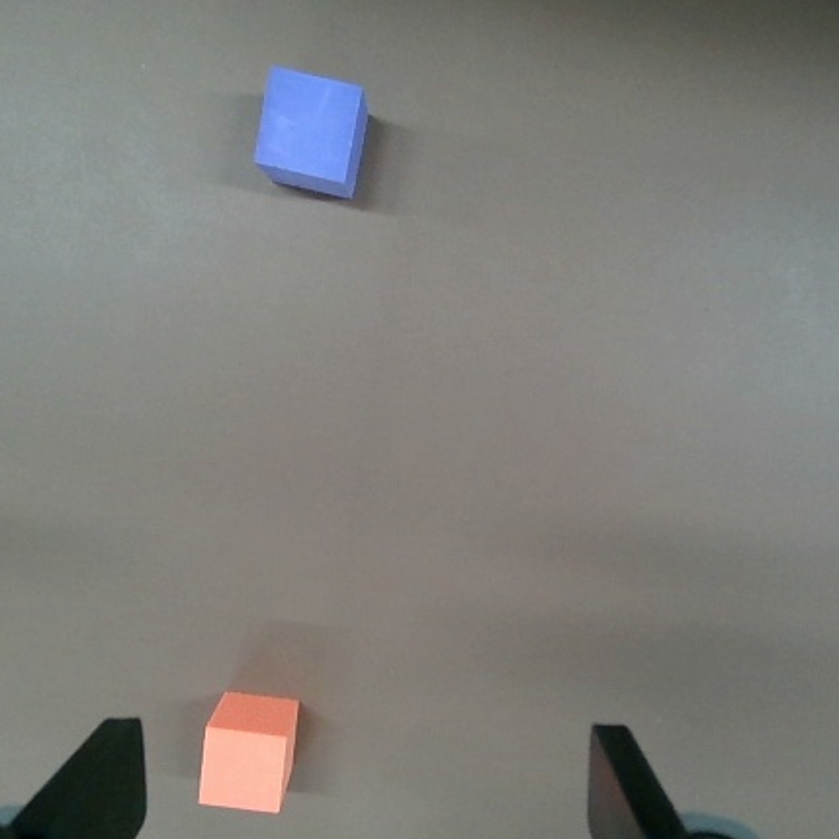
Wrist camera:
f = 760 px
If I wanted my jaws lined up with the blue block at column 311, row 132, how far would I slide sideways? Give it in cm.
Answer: Just about 5.7 centimetres to the left.
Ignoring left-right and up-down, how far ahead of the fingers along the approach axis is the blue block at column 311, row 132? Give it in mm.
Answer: Around 346 millimetres to go.
